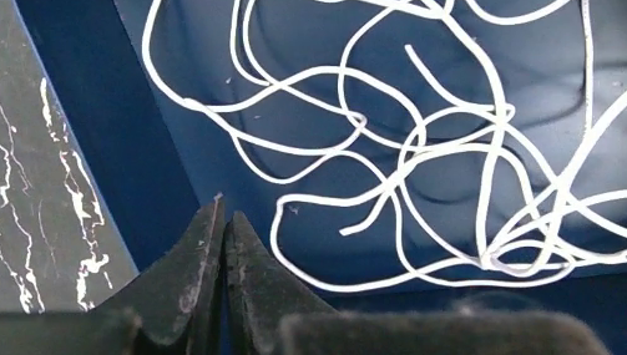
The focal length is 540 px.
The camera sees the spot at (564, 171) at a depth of 201 millimeters.
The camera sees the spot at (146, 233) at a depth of 212 millimeters.
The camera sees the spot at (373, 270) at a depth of 241 millimeters.
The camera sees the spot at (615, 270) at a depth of 212 millimeters.
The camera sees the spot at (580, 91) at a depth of 190 millimeters.
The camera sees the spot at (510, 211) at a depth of 213 millimeters.
